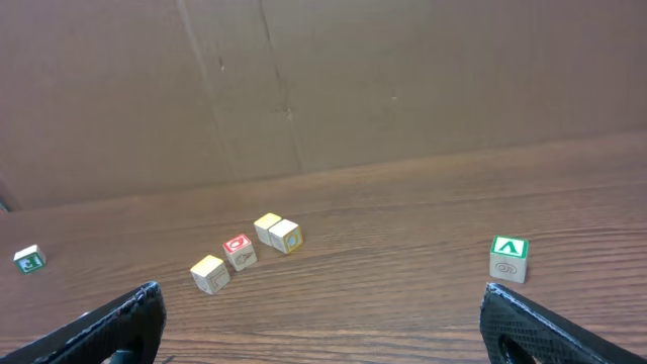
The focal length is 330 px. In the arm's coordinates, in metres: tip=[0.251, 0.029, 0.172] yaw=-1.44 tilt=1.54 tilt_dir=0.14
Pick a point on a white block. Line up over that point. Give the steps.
White block: pixel (270, 218)
Where the gripper would land: below the image
Gap right in the image ≈ -0.106 m
Gap up in the image ≈ 0.318 m
Image right, in the arm's axes = (cos(yaw), sin(yaw)) = (cos(-1.44), sin(-1.44)) = (0.130, -0.991)
Image up, in the arm's axes = (-sin(yaw), cos(yaw)) = (0.991, 0.130)
Move = gap right * image right + gap up * image up = -0.106 * (0.130, -0.991) + 0.318 * (0.991, 0.130) = (0.301, 0.146) m
Goal = tip + move = (0.251, 0.029) + (0.301, 0.146) = (0.552, 0.175) m
Distance to move = sqrt(0.301^2 + 0.146^2) = 0.335 m
Lined up before the move (within 0.02 m)? 0.335 >= 0.02, so no
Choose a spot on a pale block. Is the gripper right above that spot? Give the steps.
Pale block: pixel (239, 248)
Where the gripper would land: below the image
Gap right in the image ≈ -0.139 m
Gap up in the image ≈ 0.261 m
Image right, in the arm's axes = (cos(yaw), sin(yaw)) = (cos(-1.44), sin(-1.44)) = (0.130, -0.991)
Image up, in the arm's axes = (-sin(yaw), cos(yaw)) = (0.991, 0.130)
Move = gap right * image right + gap up * image up = -0.139 * (0.130, -0.991) + 0.261 * (0.991, 0.130) = (0.241, 0.172) m
Goal = tip + move = (0.251, 0.029) + (0.241, 0.172) = (0.492, 0.201) m
Distance to move = sqrt(0.241^2 + 0.172^2) = 0.296 m
Lined up (within 0.02 m)? 0.296 >= 0.02, so no
